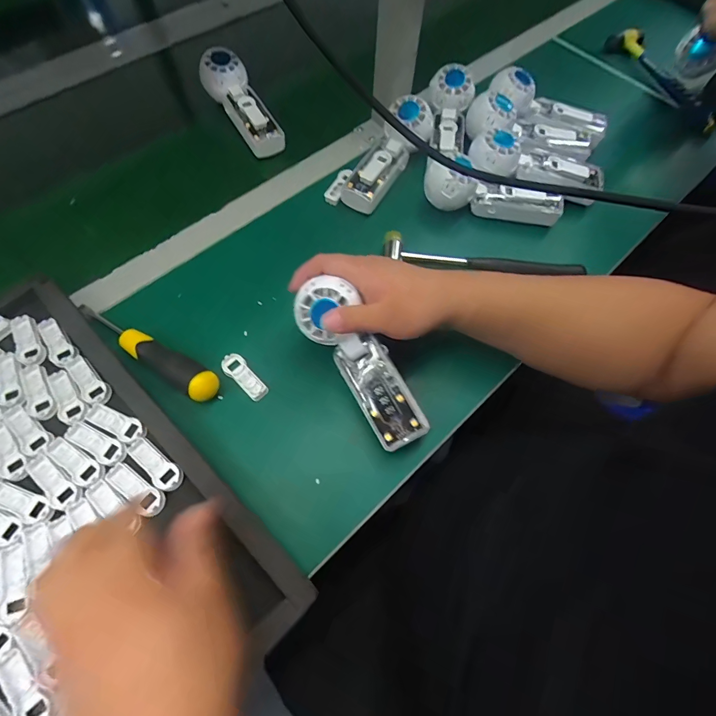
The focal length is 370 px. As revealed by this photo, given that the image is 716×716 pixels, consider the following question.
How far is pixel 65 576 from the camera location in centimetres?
20.5

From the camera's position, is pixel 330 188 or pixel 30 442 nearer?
pixel 30 442

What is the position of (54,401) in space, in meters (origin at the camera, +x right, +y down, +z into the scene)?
(-0.286, 0.041, 0.346)

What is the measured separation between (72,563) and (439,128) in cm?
57.3

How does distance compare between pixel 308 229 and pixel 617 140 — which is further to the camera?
pixel 617 140

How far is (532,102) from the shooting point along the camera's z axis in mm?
497

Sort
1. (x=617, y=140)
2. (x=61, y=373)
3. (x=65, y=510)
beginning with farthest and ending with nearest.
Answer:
(x=617, y=140) > (x=61, y=373) > (x=65, y=510)

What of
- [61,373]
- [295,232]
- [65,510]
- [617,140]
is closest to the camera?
[65,510]

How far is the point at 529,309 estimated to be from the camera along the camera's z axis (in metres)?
0.337

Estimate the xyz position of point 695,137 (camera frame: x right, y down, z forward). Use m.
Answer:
(0.515, -0.336, 0.560)

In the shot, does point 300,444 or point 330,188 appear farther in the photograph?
point 330,188

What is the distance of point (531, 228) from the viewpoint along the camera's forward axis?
464 mm

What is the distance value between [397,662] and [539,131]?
62.8cm

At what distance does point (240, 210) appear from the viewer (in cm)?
46.3

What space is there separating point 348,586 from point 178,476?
0.626ft

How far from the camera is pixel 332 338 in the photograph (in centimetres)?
33.4

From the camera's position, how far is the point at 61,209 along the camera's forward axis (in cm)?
46.6

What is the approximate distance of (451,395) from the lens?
1.281ft

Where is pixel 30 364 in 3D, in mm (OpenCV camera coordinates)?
(-320, 7, 359)

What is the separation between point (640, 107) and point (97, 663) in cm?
89.6

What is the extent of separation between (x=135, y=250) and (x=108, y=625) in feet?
1.558

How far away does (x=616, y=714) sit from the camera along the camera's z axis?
0.943ft

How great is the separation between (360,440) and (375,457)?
0.081 feet
